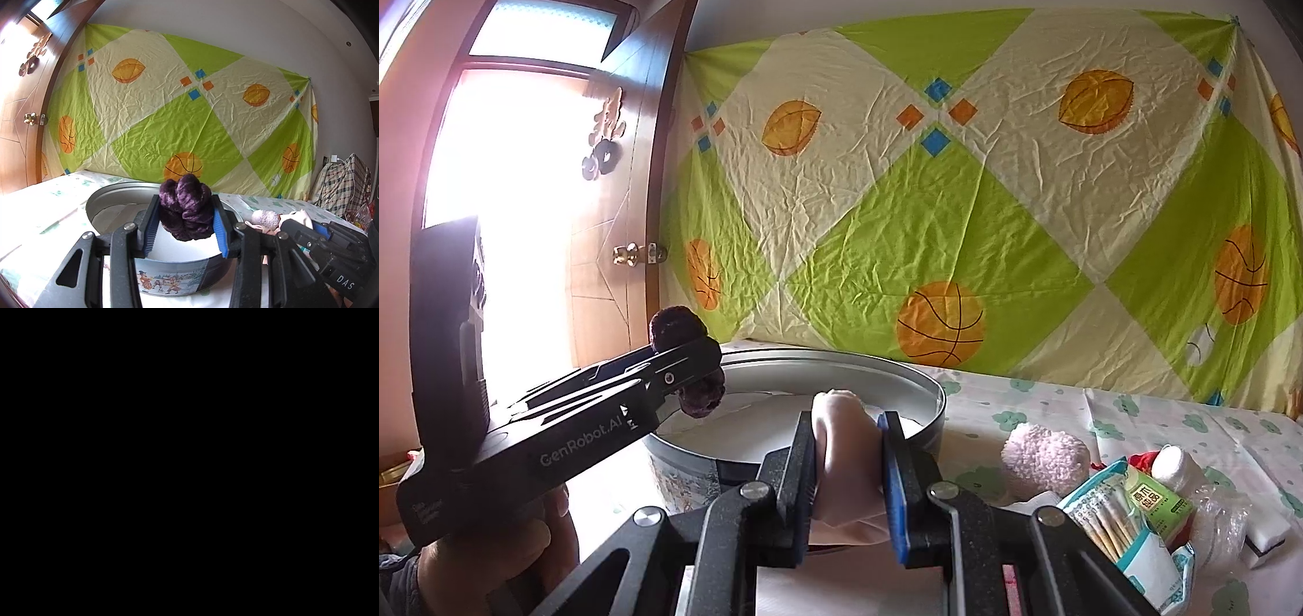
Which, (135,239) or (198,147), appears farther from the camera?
(198,147)

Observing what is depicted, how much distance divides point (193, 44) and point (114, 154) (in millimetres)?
588

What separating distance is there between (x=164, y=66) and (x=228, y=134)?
37.9 cm

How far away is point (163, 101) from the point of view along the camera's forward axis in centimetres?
50.8

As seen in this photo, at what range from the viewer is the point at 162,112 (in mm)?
514

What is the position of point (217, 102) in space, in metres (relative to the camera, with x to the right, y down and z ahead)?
(0.127, -0.231, 0.527)

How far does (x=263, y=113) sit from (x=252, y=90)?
0.117 meters

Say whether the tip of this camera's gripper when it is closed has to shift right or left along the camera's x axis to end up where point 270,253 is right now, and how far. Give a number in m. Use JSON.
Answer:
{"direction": "right", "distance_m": 0.049}

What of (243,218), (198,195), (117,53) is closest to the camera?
(198,195)

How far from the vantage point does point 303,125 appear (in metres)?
0.581

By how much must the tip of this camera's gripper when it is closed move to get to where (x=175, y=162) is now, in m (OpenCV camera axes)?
(-0.035, -0.034, 0.417)

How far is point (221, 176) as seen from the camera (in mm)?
589

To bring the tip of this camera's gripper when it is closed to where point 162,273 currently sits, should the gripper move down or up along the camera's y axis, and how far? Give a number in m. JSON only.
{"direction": "down", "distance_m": 0.070}

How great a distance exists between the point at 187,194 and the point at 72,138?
2.134 feet

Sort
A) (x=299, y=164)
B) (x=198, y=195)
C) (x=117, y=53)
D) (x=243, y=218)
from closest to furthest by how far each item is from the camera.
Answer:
1. (x=198, y=195)
2. (x=243, y=218)
3. (x=117, y=53)
4. (x=299, y=164)

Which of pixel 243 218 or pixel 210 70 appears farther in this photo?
pixel 210 70

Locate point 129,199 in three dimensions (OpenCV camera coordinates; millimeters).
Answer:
(-132, 89, 319)

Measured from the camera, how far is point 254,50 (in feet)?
1.695

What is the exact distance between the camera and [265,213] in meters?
0.257

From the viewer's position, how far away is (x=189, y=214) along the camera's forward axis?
0.323 ft

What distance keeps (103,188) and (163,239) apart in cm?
14.6

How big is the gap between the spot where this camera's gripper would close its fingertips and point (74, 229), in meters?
0.219

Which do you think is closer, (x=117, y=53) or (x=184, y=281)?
(x=184, y=281)

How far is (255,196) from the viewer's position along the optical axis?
0.589 m

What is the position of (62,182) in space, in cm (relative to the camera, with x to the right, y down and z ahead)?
(-40.1, 6.6, 34.7)

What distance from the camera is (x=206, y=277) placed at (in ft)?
0.407

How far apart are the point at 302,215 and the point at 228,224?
0.296 feet
